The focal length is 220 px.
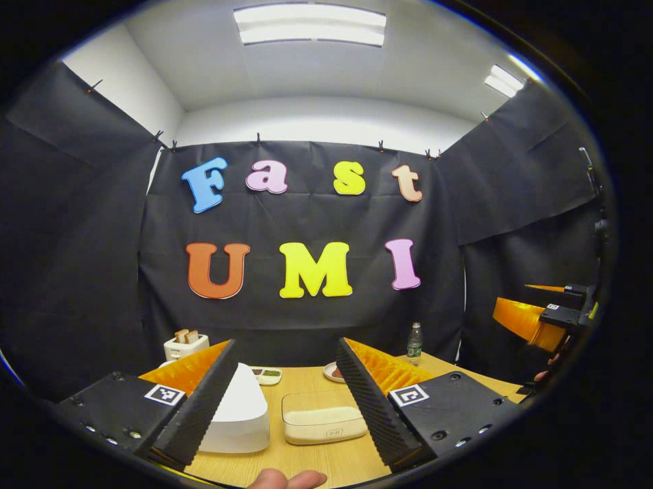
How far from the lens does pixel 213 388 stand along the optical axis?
7.9cm

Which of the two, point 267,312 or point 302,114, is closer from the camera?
point 267,312

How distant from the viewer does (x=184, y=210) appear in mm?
904

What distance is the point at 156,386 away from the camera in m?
0.055

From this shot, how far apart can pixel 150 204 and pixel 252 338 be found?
91.8cm

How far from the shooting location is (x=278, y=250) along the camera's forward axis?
96.7 centimetres

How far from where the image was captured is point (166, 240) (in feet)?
2.736

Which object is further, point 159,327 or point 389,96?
point 389,96

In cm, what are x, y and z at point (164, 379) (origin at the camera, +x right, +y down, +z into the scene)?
(-7.8, 7.9, 6.6)

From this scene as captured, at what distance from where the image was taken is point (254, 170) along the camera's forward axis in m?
1.028

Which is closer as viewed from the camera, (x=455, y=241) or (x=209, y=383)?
(x=209, y=383)

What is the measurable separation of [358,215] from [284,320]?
672 millimetres

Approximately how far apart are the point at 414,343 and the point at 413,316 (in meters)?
0.328

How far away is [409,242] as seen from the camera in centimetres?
108.4

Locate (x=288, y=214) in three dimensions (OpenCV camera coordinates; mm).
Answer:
(-181, -165, 1014)

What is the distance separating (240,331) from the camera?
82.9 cm

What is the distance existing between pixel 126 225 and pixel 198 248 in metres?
0.393
